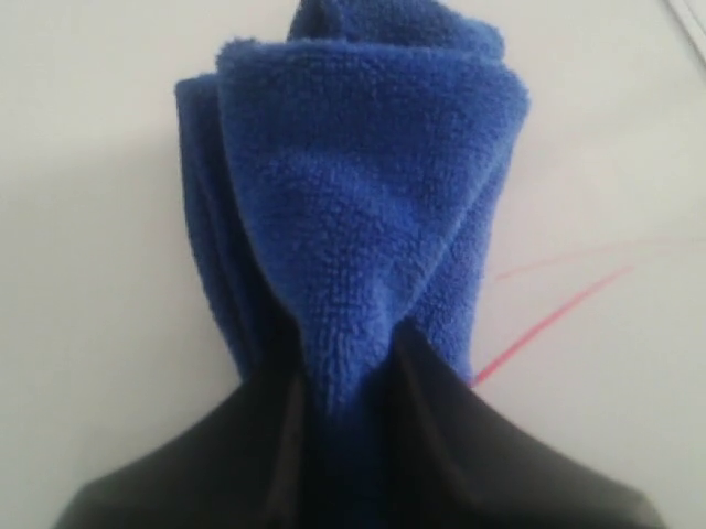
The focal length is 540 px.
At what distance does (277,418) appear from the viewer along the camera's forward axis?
7.9 centimetres

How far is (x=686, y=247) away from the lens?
0.155 metres

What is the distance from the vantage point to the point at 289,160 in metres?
0.103

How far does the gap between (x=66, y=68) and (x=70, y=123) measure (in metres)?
0.015

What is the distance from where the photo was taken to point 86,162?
139mm

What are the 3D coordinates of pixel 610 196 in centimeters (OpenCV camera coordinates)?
(7.3, -1.2, 15.4)

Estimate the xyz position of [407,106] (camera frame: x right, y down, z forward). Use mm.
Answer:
(11, -25, 103)

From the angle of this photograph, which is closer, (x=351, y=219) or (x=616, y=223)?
(x=351, y=219)

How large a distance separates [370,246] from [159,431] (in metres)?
0.073

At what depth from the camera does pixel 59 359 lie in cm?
13.1

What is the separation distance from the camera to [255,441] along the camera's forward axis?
7.2cm

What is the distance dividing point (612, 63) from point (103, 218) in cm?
14.9

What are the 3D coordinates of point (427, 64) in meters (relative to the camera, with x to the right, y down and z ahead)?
(0.014, -0.033, 0.103)

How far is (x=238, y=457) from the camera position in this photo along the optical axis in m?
0.068

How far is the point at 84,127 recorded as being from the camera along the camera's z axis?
0.140m

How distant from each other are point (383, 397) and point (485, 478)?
42 millimetres

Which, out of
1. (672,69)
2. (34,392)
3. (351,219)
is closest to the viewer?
(351,219)

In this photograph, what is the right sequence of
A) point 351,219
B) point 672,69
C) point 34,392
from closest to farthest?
1. point 351,219
2. point 34,392
3. point 672,69

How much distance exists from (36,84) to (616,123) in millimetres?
158

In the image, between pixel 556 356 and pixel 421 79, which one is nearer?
pixel 421 79

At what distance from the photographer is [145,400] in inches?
5.20

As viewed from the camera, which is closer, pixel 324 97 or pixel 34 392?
pixel 324 97

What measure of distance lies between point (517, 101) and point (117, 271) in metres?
0.102
